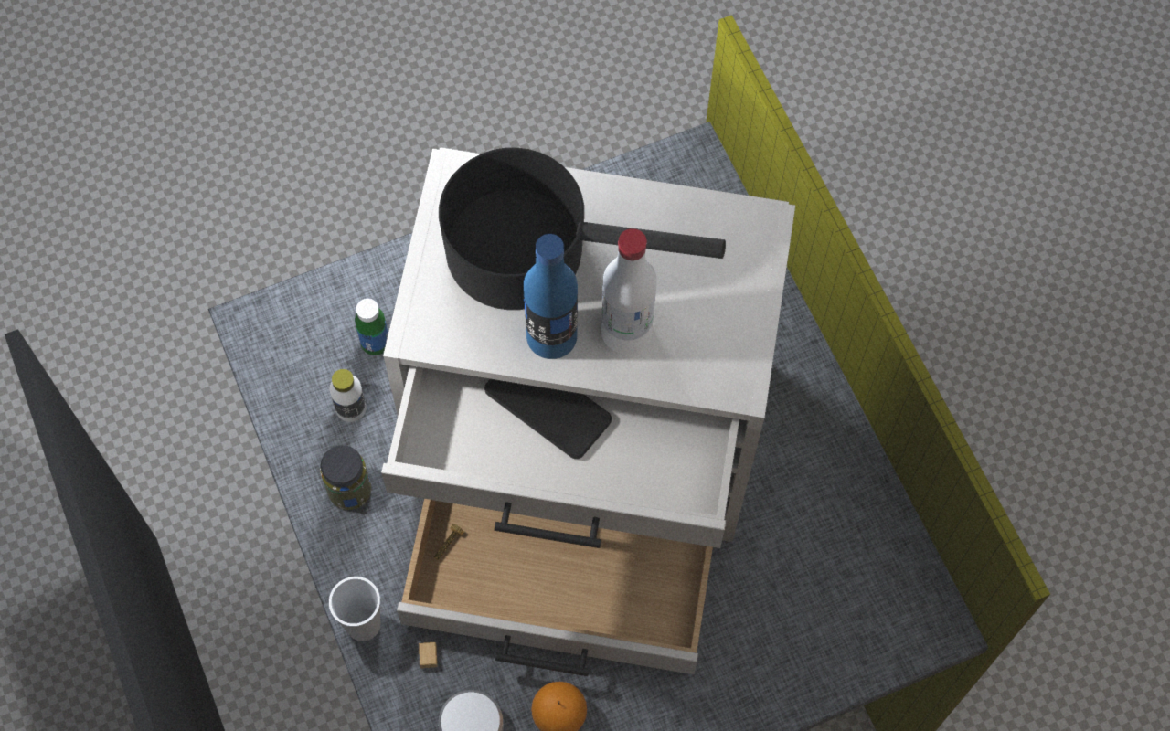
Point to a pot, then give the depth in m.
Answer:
(519, 211), 2.230 m

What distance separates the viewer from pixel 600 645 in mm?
2404

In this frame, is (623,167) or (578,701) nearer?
(578,701)

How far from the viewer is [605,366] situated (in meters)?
2.153

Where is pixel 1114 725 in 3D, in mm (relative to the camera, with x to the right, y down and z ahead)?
(942, 642, 3263)

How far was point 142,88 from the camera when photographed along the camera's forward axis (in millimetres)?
3779

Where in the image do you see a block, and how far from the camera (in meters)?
[428, 655], 2.466 meters

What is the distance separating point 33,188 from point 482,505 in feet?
6.181

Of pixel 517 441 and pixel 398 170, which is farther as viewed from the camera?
pixel 398 170

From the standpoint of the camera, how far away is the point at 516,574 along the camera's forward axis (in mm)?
2510

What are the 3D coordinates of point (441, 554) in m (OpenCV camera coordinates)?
(-0.197, 0.258, 2.509)

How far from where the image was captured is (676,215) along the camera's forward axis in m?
2.234

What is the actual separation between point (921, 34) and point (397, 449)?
2092 millimetres

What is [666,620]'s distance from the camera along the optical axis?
2.486 meters

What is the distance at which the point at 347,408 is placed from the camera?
2.574m

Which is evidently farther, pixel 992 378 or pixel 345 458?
pixel 992 378

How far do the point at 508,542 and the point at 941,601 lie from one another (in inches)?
23.67

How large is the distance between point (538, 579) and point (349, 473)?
296mm

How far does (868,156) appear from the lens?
12.221 ft
